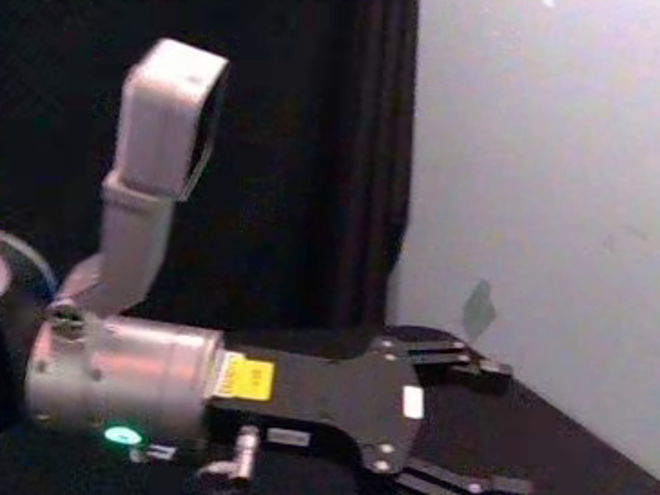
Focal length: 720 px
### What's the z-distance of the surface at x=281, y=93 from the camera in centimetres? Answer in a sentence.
The distance from the camera to the surface at x=281, y=93 is 95.2 centimetres.

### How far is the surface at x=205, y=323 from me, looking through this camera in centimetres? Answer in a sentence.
The depth of the surface at x=205, y=323 is 98.4 centimetres.

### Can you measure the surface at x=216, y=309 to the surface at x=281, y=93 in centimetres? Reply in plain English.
Straight-line distance, the surface at x=216, y=309 to the surface at x=281, y=93: 29.7 centimetres.

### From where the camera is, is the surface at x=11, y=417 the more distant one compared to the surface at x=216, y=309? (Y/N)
N

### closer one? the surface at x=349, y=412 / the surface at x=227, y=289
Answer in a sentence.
Of the surface at x=349, y=412 and the surface at x=227, y=289, nearest the camera position is the surface at x=349, y=412.

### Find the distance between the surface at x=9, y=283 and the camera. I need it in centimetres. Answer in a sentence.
The surface at x=9, y=283 sits 32.4 centimetres from the camera.

